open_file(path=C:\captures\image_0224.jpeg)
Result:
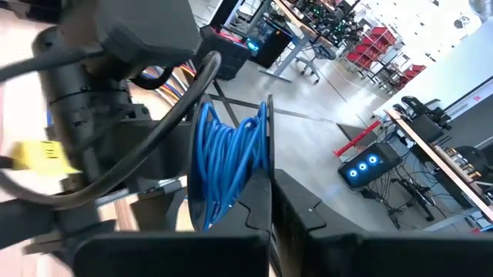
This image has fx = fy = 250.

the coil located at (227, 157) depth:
0.1 m
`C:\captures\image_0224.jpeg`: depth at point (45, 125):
0.3 m
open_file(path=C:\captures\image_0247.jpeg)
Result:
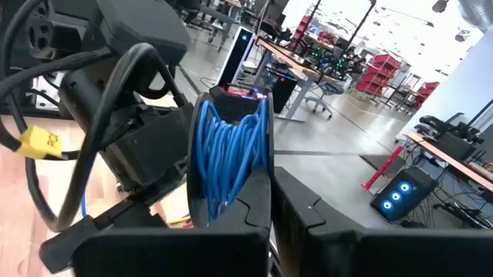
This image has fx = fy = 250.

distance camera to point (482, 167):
2.2 m
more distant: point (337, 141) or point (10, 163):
point (337, 141)
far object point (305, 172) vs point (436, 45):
point (436, 45)
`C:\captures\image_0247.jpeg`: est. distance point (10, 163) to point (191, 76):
3.0 m
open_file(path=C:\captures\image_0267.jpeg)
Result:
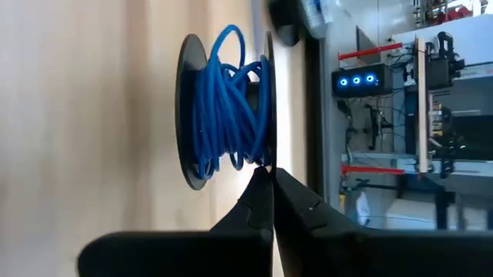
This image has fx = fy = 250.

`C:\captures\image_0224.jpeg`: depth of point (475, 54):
3.9 m
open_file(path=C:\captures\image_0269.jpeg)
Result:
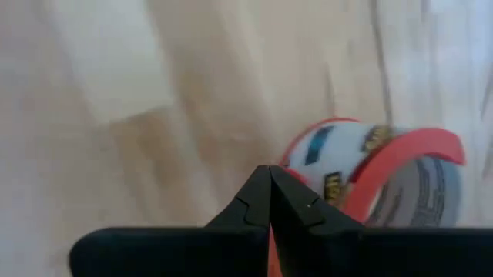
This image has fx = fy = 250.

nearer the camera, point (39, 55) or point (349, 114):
point (39, 55)
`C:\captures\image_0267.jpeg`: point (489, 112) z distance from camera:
2.7 m
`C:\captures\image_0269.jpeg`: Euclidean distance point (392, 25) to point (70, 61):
0.2 m
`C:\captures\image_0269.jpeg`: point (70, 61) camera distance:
0.1 m
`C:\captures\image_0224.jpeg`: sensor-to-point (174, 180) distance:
0.2 m
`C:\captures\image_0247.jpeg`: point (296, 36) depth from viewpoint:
3.6 m
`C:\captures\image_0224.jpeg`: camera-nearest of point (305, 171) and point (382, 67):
point (305, 171)
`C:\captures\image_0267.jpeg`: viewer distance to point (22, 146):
0.1 m
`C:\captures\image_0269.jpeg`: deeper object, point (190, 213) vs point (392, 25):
point (392, 25)
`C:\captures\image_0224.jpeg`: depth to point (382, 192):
2.9 m
